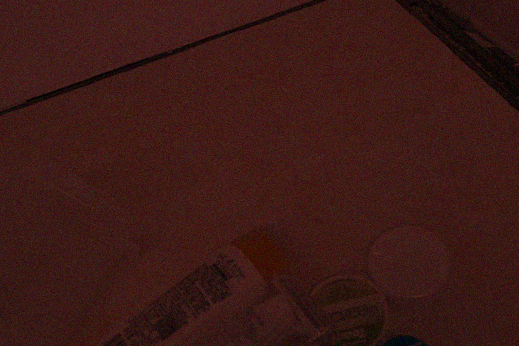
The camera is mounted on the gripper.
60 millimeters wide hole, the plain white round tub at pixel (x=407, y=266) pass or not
yep
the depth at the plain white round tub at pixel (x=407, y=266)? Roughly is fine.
286 millimeters
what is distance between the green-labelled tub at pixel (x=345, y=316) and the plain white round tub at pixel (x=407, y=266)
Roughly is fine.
46 millimeters
